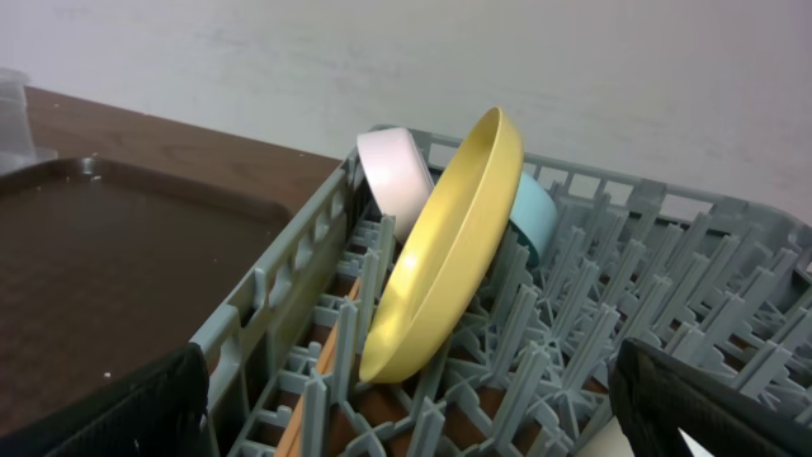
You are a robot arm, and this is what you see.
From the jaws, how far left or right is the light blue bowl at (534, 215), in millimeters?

113 mm to the right.

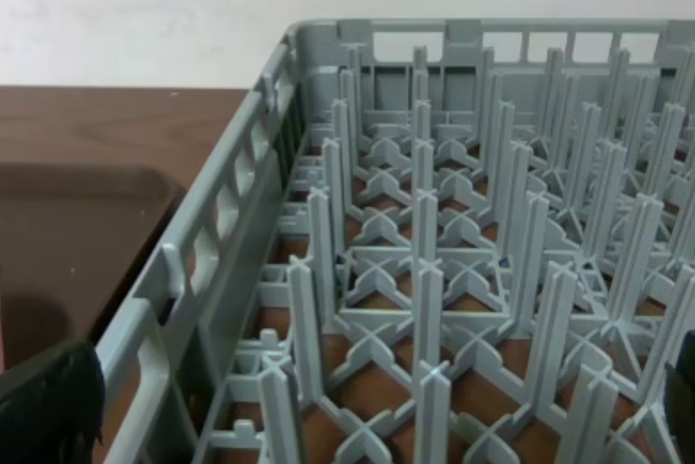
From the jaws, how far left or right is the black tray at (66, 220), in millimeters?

223 mm to the left.

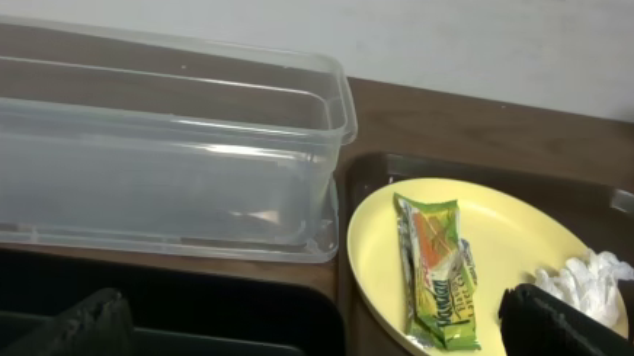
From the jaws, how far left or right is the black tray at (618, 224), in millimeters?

272 mm to the right.

